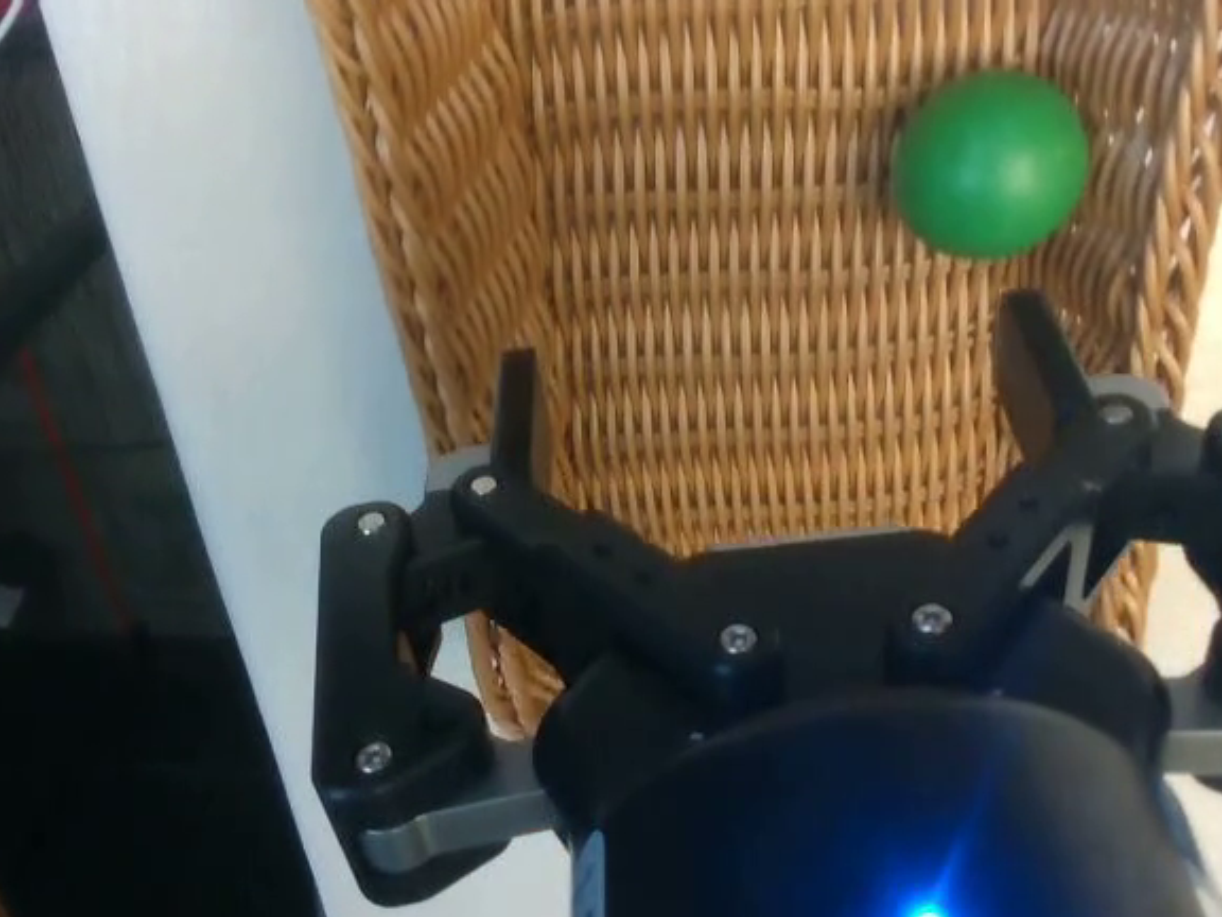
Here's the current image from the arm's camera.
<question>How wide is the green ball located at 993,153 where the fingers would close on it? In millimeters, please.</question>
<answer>~43 millimeters</answer>
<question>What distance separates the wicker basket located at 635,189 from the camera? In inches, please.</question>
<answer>~13.3 inches</answer>
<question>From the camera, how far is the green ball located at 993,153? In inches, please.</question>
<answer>~11.5 inches</answer>
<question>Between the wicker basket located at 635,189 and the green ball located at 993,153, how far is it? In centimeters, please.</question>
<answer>~9.2 centimeters</answer>
